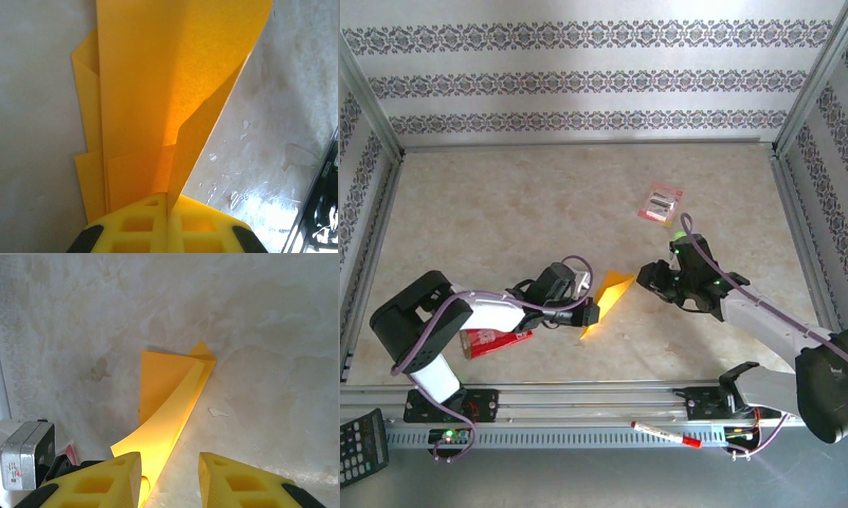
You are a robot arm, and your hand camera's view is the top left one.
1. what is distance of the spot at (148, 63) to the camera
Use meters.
The spot at (148, 63) has a depth from the camera of 0.097 meters.
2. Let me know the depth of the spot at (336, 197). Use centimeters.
The spot at (336, 197) appears at a camera distance of 29.1 centimeters.
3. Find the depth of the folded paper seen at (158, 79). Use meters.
The camera sees the folded paper seen at (158, 79) at a depth of 0.101 meters.
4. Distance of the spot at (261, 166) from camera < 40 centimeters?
yes
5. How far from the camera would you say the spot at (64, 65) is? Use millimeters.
The distance between the lens and the spot at (64, 65) is 77 millimeters.
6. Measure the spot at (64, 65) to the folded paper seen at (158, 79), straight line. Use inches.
The Euclidean distance from the spot at (64, 65) to the folded paper seen at (158, 79) measures 1.7 inches.
